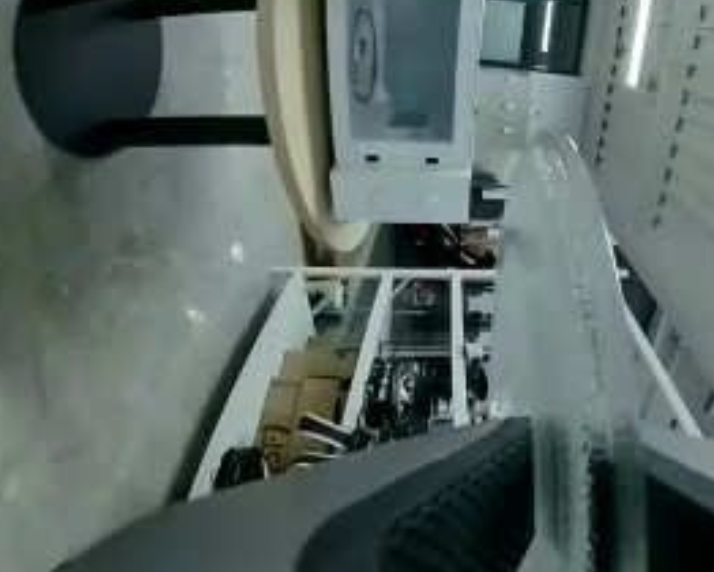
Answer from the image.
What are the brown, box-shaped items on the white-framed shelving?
They look like cardboard boxes.
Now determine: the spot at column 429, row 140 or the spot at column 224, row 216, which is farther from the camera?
the spot at column 224, row 216
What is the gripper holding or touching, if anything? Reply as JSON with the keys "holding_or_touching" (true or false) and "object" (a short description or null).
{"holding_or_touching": true, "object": "clear, curved glass-like object"}
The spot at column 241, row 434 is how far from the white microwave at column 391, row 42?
1.68 meters
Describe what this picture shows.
A sideways view of an indoor room shows a gripper with a clear object, a white boxy appliance on a round-edged wooden table, and white shelving filled with boxes and equipment.
